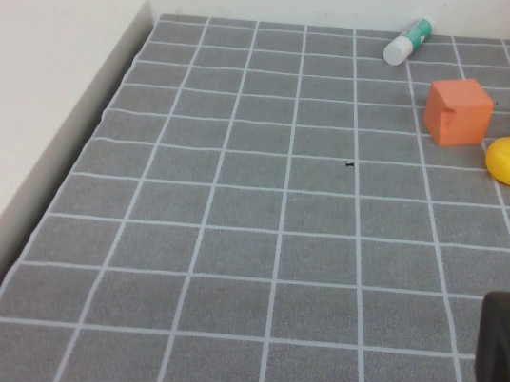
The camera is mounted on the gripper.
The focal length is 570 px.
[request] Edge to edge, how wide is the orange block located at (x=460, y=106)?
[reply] About 5.0 cm across.
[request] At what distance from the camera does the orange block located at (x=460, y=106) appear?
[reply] 42.2 cm or so.
